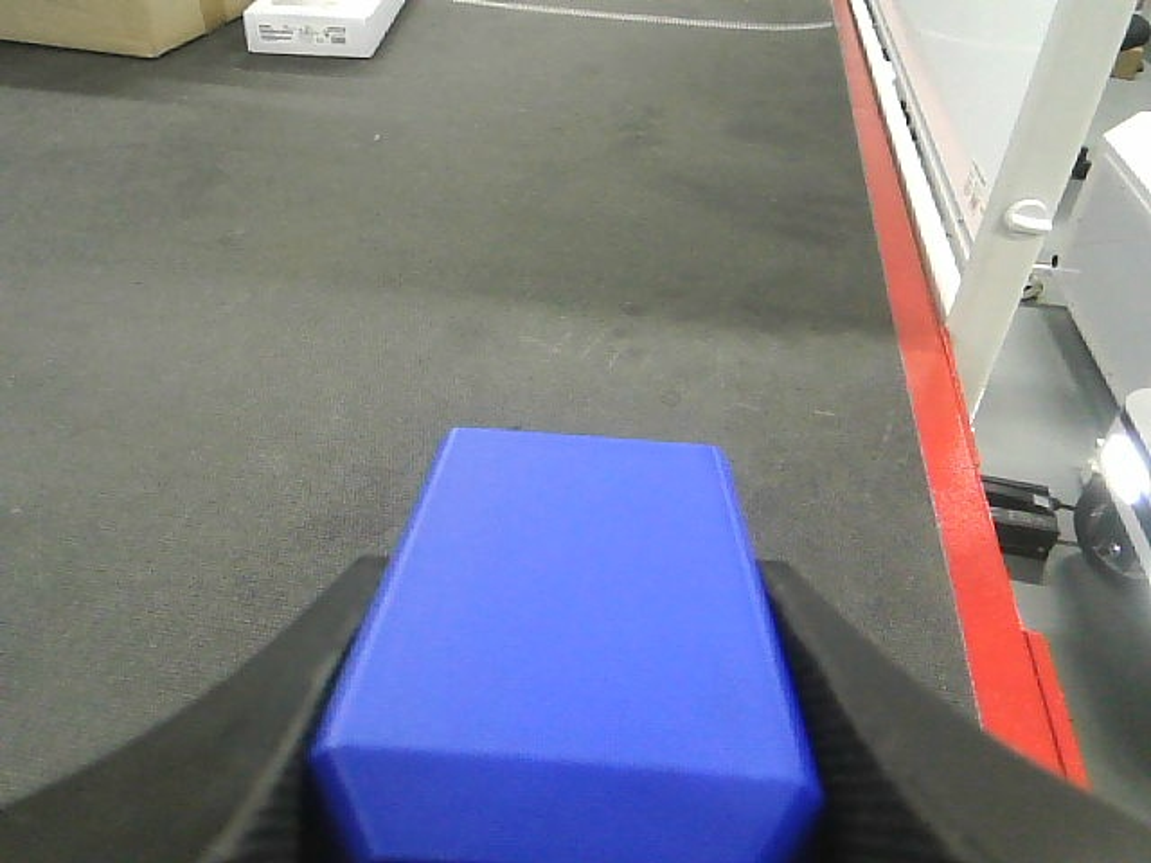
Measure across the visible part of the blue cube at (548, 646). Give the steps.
True size ~ 4.4 cm
Edges: (355, 646), (779, 646)
Apparent size = 779 - 355 = 424 px
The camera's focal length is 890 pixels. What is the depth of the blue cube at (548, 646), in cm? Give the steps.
Depth = focal length * true size / apparent size = 890 * 4.4 / 424 = 9.2 cm
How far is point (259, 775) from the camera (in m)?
0.074
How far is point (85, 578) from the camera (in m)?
0.418
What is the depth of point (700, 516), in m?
0.113
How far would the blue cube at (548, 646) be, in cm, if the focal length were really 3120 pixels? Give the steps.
Depth = focal length * true size / apparent size = 3120 * 4.4 / 424 = 32.4 cm
